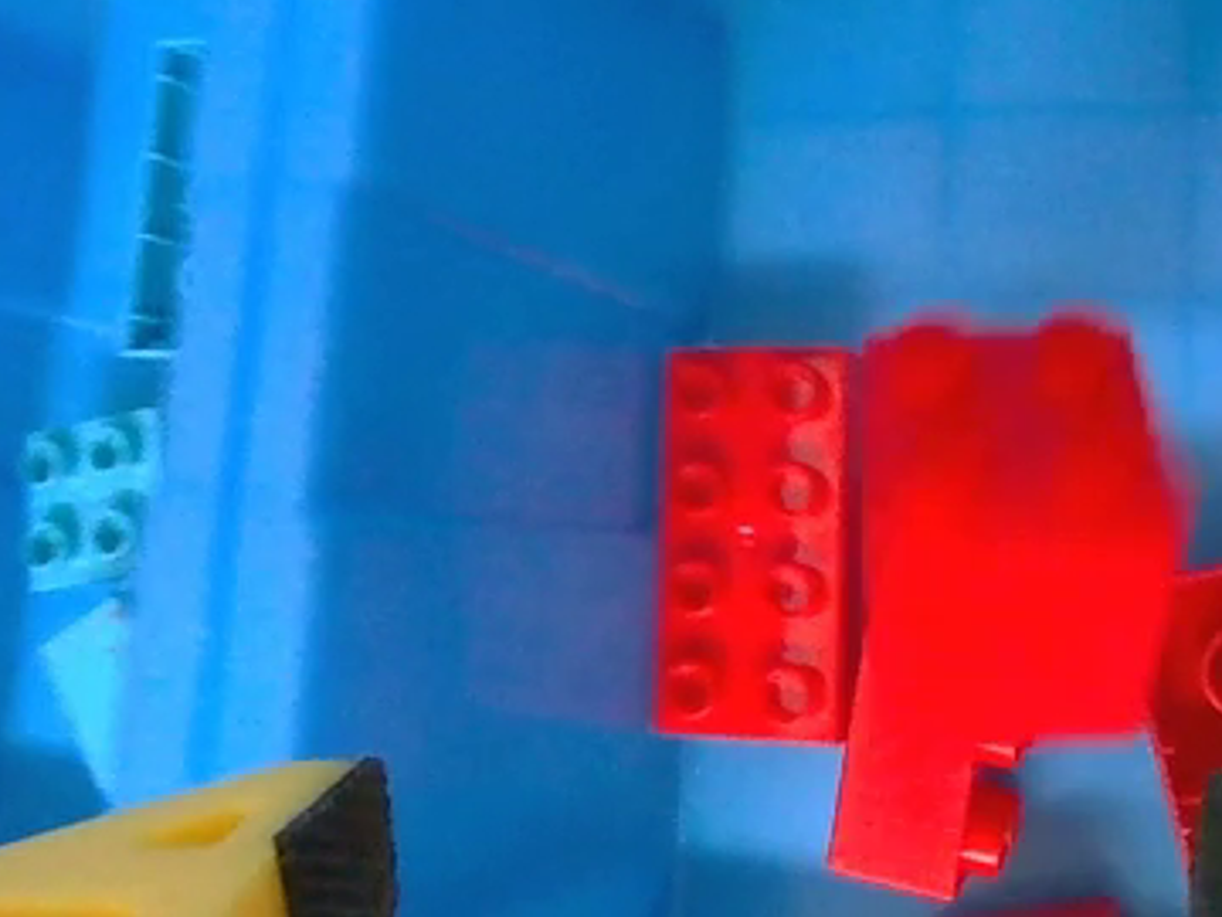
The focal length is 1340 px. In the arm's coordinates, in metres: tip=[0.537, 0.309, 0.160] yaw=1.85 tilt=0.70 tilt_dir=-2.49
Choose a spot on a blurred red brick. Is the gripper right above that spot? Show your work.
Blurred red brick: pixel (1003, 558)
Where the gripper would land: (988, 714)
Offset right in the picture ≈ 0.003 m
Offset up in the picture ≈ 0.021 m
Picture right, in the arm's axes = (cos(yaw), sin(yaw)) = (cos(1.85), sin(1.85)) = (-0.276, 0.961)
Picture up, in the arm's axes = (-sin(yaw), cos(yaw)) = (-0.961, -0.276)
Move = offset right * picture right + offset up * picture up = 0.003 * (-0.276, 0.961) + 0.021 * (-0.961, -0.276) = (-0.021, -0.003) m
New position = tip + move = (0.537, 0.309) + (-0.021, -0.003) = (0.516, 0.306) m
Distance to move = sqrt((-0.021)^2 + (-0.003)^2) = 0.021 m
Lined up (within 0.02 m)? 0.021 >= 0.02, so no
